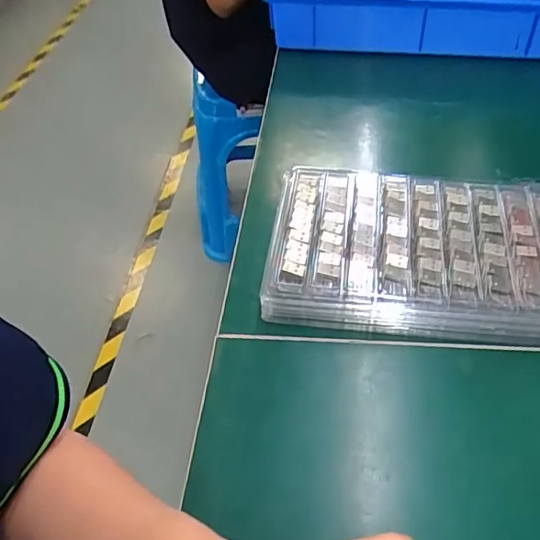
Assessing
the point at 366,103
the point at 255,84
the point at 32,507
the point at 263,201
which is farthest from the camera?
the point at 255,84

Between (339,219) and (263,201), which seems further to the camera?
(263,201)

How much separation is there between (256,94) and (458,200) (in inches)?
33.45

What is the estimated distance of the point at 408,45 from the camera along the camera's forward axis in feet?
2.461

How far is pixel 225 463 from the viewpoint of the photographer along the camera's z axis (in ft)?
1.163

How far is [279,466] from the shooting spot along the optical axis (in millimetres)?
349

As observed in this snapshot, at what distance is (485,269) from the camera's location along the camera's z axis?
41.8 centimetres

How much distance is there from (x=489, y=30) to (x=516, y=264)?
0.424 m

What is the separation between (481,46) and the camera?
72.9 centimetres

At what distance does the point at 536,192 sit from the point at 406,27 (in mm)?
356

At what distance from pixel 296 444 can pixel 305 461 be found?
14mm

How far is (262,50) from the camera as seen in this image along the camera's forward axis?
1.006 meters

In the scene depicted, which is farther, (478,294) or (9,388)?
(478,294)

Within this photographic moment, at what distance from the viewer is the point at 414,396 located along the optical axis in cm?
37.2

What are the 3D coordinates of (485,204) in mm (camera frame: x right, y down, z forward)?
(200, -60, 469)

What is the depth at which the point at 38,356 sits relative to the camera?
1.066 feet

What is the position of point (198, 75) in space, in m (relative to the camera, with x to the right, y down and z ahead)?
(-0.158, -0.447, 1.296)

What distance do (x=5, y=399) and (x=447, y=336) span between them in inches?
12.14

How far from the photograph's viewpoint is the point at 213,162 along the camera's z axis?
1.458 m

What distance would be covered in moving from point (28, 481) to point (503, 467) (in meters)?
0.304

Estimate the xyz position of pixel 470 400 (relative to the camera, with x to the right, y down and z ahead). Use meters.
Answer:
(0.151, 0.098, 0.369)

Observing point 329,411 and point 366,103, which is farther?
point 366,103

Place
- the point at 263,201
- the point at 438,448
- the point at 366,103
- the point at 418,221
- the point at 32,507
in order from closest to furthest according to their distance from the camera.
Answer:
the point at 32,507, the point at 438,448, the point at 418,221, the point at 263,201, the point at 366,103
